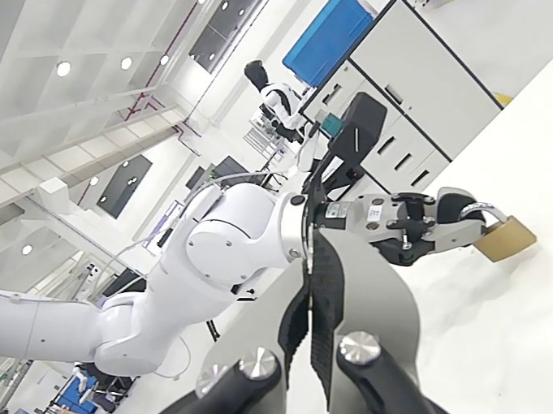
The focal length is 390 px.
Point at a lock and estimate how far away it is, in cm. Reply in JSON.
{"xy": [502, 239], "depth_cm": 34.3}
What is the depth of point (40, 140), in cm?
499.5
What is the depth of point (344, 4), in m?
2.079
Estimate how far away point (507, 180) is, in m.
0.444
